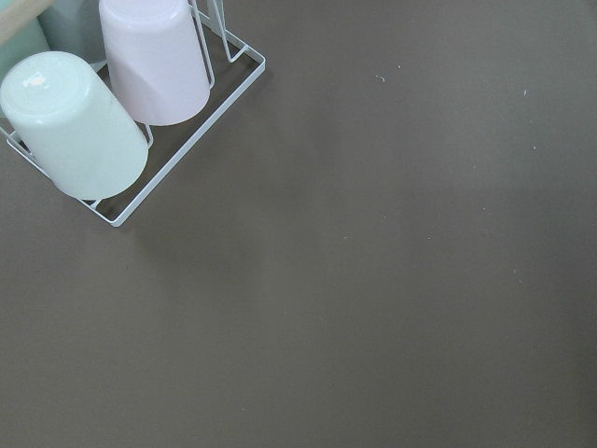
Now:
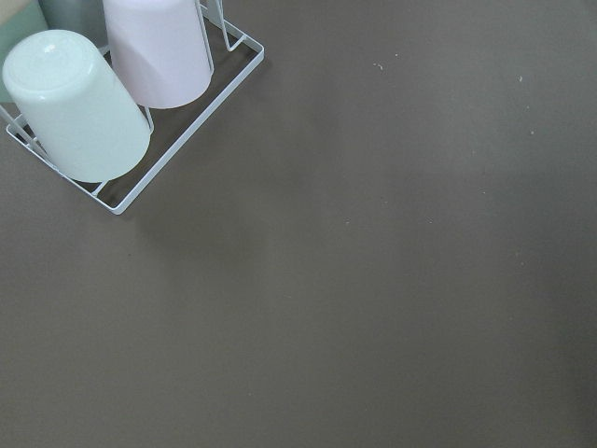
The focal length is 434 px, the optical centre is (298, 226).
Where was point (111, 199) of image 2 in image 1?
[110, 211]
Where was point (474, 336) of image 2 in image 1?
[469, 354]
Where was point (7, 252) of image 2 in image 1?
[7, 263]
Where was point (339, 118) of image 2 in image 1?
[339, 131]
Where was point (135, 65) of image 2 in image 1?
[133, 84]
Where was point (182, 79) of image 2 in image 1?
[180, 97]
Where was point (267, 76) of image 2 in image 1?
[268, 87]
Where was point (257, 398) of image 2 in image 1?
[252, 412]
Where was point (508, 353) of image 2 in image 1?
[503, 372]
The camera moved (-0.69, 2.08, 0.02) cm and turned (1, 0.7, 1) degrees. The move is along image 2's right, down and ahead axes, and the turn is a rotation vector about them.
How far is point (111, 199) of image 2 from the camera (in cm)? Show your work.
Match in image 1: (110, 211)
Lens distortion: small
Without the rotation = (110, 211) rotated by (-1, -0.7, -1) degrees = (104, 222)
Parallax in y = 222 - 199 = 23 px
Pixels from centre = 222 - 226 = -4 px
Depth = (focal length · move down - pixels from centre · move ahead) / parallax = (434 · 2.08 - (-4) · 0.02) / 23 = (902.72 - (-0.08)) / 23 = 902.8 / 23 = 39.3 cm
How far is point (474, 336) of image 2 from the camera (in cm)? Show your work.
Match in image 1: (469, 354)
Lens distortion: small
Without the rotation = (469, 354) rotated by (-1, -0.7, -1) degrees = (466, 359)
Parallax in y = 359 - 336 = 23 px
Pixels from centre = 359 - 226 = 133 px
Depth = (focal length · move down - pixels from centre · move ahead) / parallax = (434 · 2.08 - 133 · 0.02) / 23 = (902.72 - 2.66) / 23 = 900.06 / 23 = 39.1 cm
